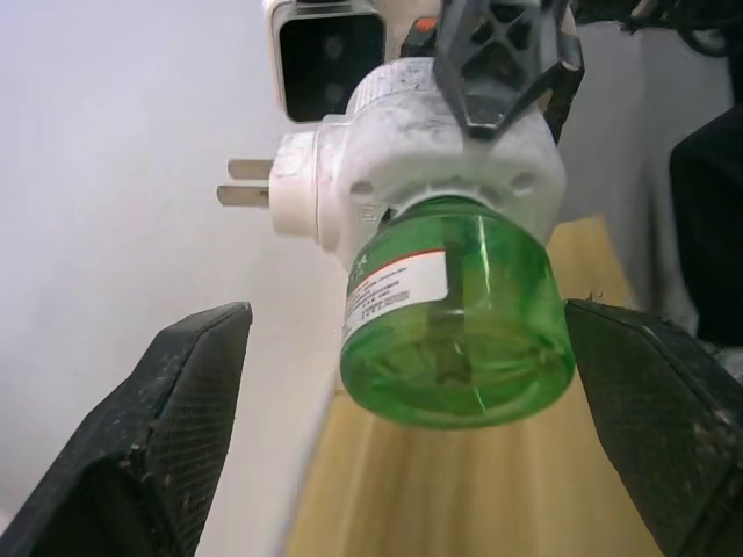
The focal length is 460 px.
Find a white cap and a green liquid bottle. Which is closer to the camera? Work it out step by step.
White cap: pixel (293, 186), depth ≈ 13.0 cm
Green liquid bottle: pixel (434, 371), depth ≈ 9.9 cm
Compare the depths: 9.9 < 13.0
Answer: green liquid bottle
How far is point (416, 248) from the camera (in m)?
0.097
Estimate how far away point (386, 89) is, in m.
0.120
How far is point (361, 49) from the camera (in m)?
0.173
